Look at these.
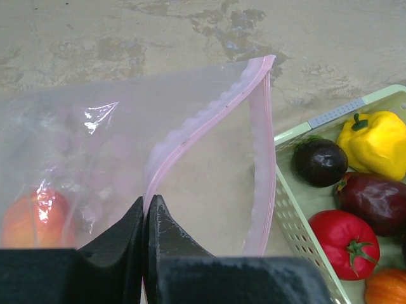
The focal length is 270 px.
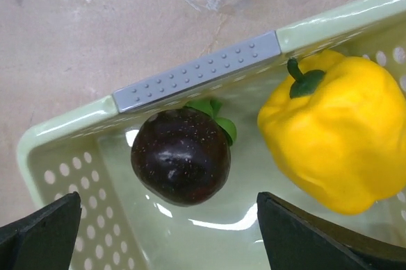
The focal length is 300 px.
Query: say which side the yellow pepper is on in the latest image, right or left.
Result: Right
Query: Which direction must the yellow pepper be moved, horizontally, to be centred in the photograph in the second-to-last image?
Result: Left
